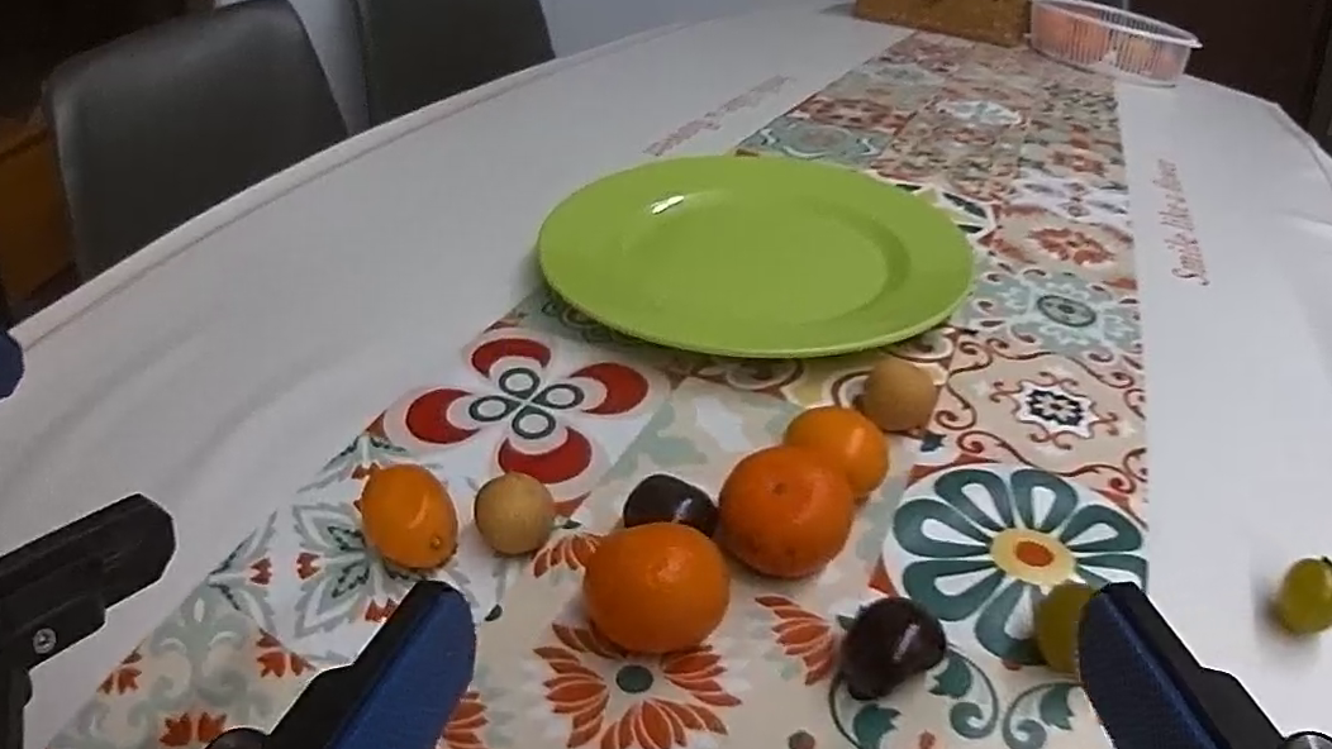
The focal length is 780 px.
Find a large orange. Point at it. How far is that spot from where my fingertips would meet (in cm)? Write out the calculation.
Where the fingertips would meet: at (782, 574), depth ≈ 12.9 cm
Large orange: at (789, 506), depth ≈ 22.3 cm
Forward = object depth − fingertip depth = 22.3 − 12.9 = 9.4 cm
Right of the fingertips ≈ 0.3 cm
Down from the fingertips ≈ 0.6 cm
Straight-line distance = √(forward² + right² + down²) = √(9.4² + 0.3² + 0.6²) = 9.4 cm
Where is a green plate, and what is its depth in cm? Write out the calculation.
Pixel: (718, 256)
Edges: (538, 248), (971, 265)
Span in the image = √((971 − 538)² + (265 − 248)²) = 433 px
Physical span ≈ 21.3 cm
Distance = focal length × physical span ÷ span in the image = 780 × 21.3 ÷ 433 = 38.4 cm
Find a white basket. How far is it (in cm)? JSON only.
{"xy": [1078, 33], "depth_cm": 95.4}
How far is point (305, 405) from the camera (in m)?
0.29
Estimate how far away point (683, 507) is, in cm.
23.1
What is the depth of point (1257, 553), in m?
0.25
